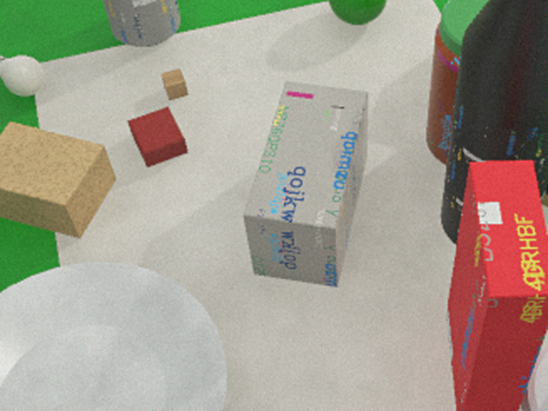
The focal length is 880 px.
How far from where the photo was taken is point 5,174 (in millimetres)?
696

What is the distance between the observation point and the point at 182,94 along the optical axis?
79.2 centimetres

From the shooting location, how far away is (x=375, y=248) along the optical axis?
2.236ft

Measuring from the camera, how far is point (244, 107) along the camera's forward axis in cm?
78.1

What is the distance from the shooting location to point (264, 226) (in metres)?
0.619

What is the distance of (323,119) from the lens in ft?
2.167

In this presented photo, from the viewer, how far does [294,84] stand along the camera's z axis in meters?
0.684
